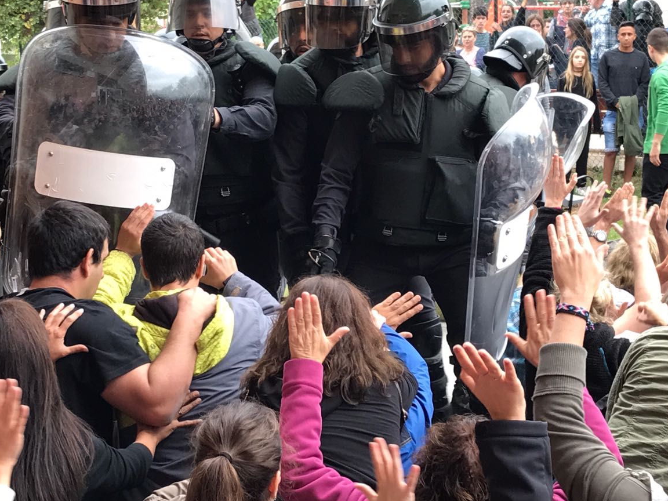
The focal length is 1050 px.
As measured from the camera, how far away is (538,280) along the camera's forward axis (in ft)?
11.3

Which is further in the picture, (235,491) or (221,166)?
(221,166)

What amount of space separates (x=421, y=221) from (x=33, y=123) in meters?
1.54

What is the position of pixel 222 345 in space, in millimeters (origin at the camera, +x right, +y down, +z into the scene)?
(-309, 265, 2933)

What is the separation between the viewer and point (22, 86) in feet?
12.2

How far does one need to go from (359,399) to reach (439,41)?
207cm

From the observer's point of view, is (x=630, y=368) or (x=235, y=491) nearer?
(x=235, y=491)

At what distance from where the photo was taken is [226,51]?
462 centimetres

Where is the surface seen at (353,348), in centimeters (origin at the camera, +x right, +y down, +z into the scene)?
(5, 24, 257)

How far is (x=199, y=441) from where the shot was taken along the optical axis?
2.16m

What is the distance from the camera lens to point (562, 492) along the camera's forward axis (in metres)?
2.28

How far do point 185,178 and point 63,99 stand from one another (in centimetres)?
51

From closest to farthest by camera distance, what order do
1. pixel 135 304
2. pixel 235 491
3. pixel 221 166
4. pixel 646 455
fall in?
pixel 235 491 < pixel 646 455 < pixel 135 304 < pixel 221 166

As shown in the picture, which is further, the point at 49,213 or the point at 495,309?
the point at 495,309

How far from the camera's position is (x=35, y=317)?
7.32ft

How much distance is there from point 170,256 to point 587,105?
251 cm

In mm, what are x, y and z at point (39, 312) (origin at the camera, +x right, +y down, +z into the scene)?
(-730, 154, 2599)

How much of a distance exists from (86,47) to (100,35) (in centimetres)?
7

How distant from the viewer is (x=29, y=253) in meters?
2.91

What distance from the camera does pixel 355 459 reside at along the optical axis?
8.07 feet

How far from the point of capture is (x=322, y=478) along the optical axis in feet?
7.46

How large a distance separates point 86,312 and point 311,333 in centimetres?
65

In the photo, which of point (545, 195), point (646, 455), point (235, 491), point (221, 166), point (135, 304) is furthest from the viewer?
point (221, 166)
